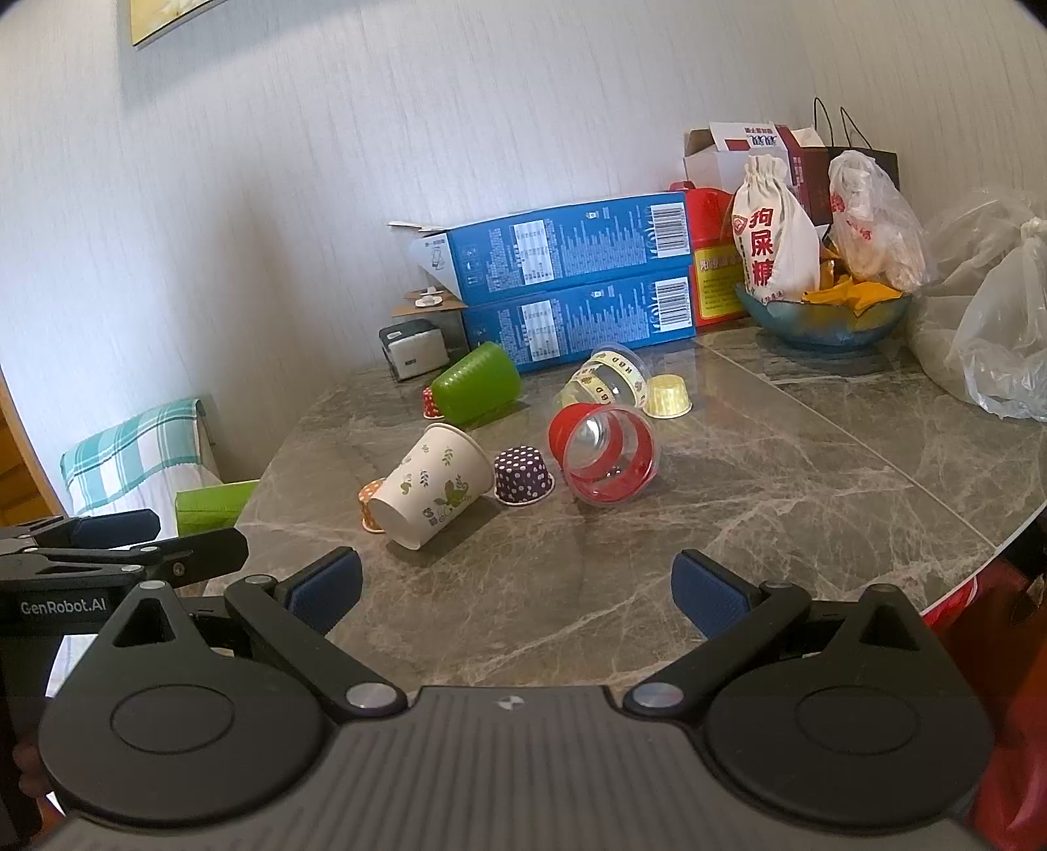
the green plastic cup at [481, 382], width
2.6 inches
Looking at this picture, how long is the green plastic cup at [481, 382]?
3.7 inches
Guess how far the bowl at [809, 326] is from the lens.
18.5 inches
